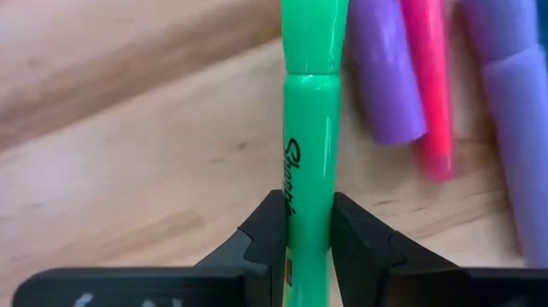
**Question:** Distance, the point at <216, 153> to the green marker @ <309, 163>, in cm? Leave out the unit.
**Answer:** 4.6

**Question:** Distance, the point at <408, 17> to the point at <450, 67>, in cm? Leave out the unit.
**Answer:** 2.7

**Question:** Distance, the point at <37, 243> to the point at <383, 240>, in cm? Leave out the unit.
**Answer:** 14.6

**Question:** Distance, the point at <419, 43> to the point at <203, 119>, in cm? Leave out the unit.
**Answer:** 8.0

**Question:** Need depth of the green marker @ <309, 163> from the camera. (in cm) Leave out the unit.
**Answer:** 8.7

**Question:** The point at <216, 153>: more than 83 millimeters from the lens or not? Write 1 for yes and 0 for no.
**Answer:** 1

